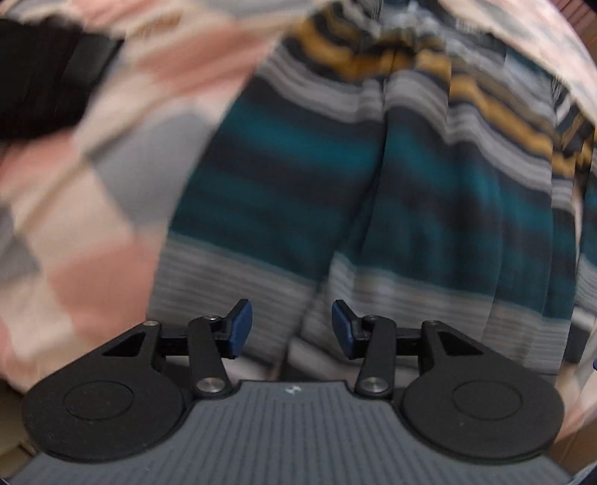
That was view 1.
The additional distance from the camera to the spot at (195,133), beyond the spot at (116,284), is 3.2 centimetres.
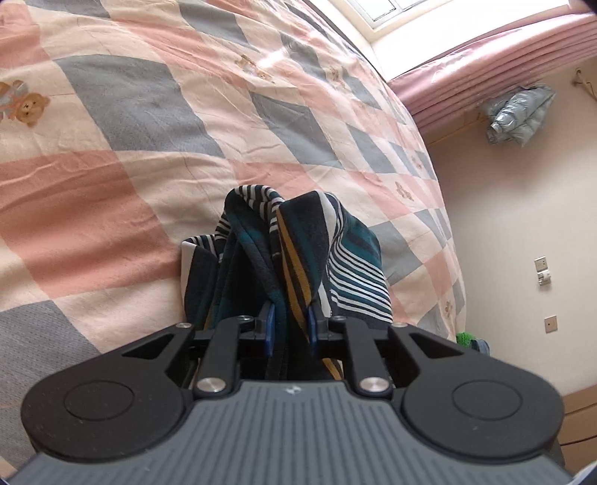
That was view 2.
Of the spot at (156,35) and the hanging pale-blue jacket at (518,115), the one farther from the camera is the hanging pale-blue jacket at (518,115).
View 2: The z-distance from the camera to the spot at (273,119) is 39.5 centimetres.
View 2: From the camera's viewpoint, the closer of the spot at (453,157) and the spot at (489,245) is the spot at (489,245).
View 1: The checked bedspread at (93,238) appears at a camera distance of 20.5 centimetres.
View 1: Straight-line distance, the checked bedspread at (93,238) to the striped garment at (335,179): 22.5 centimetres.
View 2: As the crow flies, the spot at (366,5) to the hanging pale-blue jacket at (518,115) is 154.7 centimetres.
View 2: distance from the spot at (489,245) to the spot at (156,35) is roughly 203.9 centimetres
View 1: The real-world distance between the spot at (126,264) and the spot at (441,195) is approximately 28.6 centimetres.
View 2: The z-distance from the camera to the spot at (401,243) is 55.2 centimetres.
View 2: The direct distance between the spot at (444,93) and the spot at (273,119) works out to 176.8 centimetres.
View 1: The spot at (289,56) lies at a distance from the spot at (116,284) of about 27.4 centimetres.
